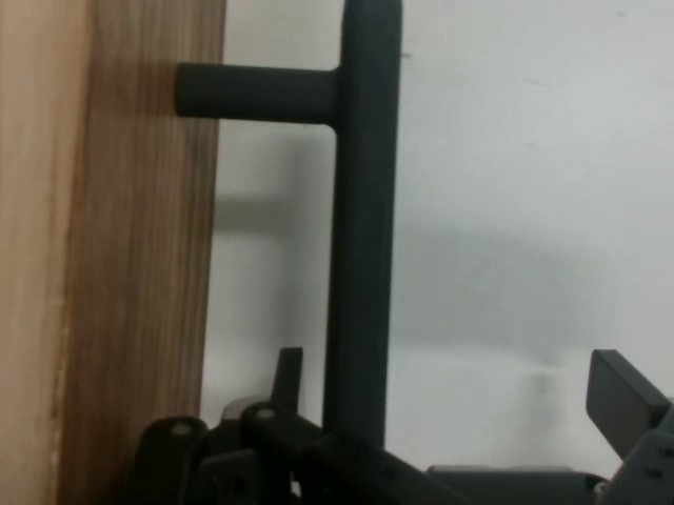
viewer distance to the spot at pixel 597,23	221 millimetres
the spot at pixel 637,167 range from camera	217 millimetres
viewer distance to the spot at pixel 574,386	211 millimetres
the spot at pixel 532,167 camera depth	219 millimetres
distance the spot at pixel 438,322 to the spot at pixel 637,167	85 millimetres
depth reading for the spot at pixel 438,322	215 millimetres
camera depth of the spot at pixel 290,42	228 millimetres
